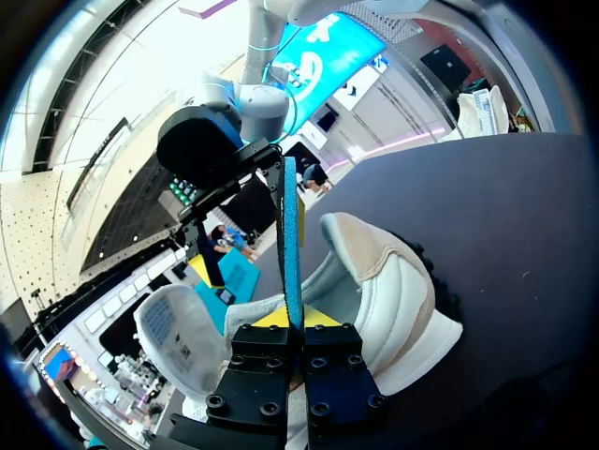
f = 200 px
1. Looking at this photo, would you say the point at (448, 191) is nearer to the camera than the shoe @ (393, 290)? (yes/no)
no
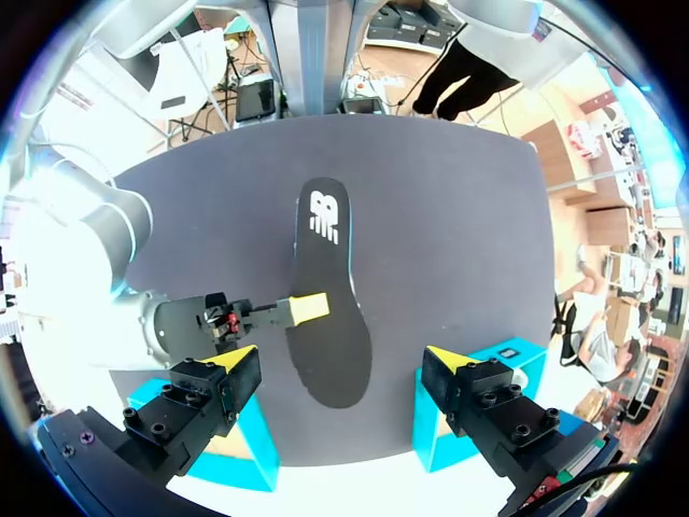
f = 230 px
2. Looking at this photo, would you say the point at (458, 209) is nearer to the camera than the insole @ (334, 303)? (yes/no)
no
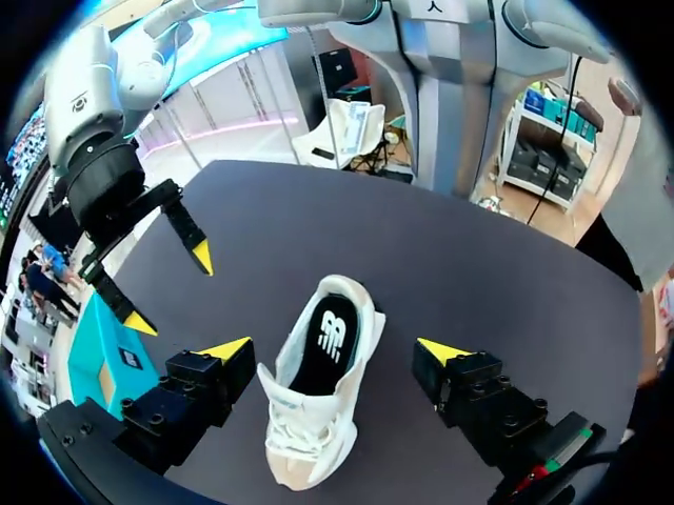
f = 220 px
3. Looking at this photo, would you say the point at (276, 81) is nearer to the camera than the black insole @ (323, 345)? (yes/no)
no
